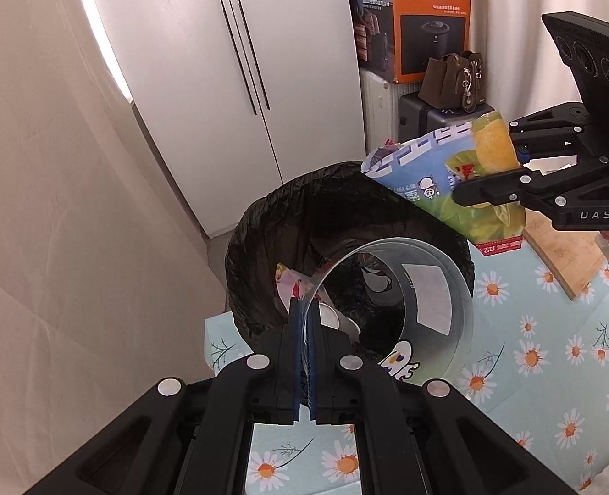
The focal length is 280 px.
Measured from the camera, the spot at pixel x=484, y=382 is thirty centimetres away.
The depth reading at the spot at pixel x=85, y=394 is twenty-nine centimetres.
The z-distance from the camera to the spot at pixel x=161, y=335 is sixty-two centimetres.
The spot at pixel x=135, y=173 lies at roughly seventy-six centimetres from the camera.
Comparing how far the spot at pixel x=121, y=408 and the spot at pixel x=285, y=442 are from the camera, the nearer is the spot at pixel x=285, y=442.
